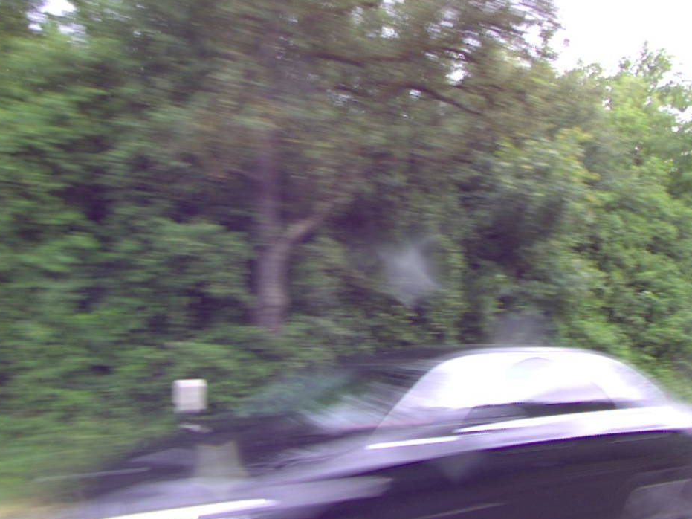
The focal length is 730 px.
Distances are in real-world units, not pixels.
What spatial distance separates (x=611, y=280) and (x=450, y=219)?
532 centimetres

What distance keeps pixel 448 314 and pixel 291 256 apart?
3789 millimetres

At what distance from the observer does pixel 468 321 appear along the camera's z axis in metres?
14.4

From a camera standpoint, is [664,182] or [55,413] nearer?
[55,413]

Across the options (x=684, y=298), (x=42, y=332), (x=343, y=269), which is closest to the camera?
(x=42, y=332)

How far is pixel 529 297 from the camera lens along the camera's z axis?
1464 centimetres

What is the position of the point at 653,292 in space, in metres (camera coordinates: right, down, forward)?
(6.87, 0.76, 17.91)

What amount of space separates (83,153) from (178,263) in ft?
6.34

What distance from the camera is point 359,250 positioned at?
1376 centimetres

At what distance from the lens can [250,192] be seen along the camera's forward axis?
10031 mm

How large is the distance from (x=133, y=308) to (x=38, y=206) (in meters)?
1.93

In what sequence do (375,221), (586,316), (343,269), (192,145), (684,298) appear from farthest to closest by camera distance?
(684,298), (586,316), (375,221), (343,269), (192,145)

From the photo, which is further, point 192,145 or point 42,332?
point 192,145

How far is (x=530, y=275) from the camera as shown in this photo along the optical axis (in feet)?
51.1

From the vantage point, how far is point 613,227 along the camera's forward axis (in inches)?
745

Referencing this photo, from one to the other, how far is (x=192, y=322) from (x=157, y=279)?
0.87 meters

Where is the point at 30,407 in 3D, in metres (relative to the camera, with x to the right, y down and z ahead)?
(-3.78, 1.70, 8.24)

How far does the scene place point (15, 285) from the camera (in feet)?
28.9

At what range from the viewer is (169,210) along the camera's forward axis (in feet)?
33.5

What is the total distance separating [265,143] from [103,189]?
2498 millimetres

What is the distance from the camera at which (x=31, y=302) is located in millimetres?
9155

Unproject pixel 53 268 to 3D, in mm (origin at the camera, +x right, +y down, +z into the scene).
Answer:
(-3825, 87, 9153)

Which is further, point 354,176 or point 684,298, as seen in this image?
point 684,298
